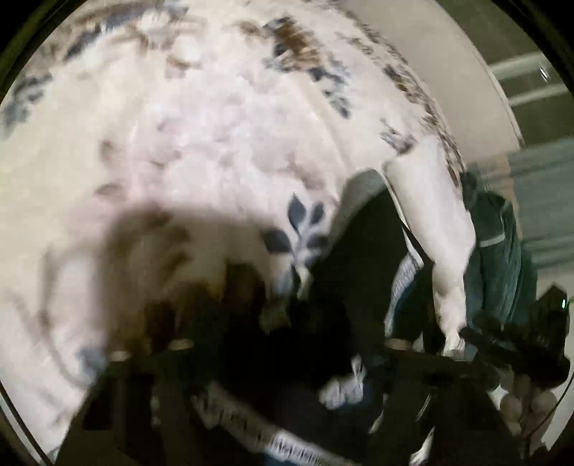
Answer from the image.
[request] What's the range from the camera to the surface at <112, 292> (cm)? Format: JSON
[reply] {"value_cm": 8.8}
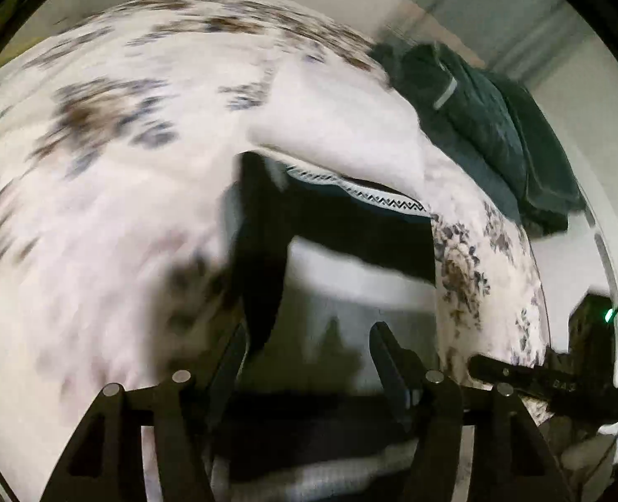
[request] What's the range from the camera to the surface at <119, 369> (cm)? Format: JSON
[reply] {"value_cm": 12.9}
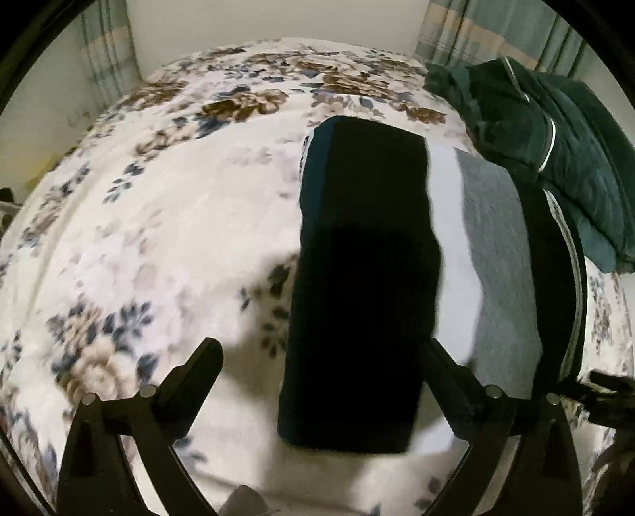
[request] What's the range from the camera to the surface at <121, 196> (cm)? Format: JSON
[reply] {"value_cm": 23.3}
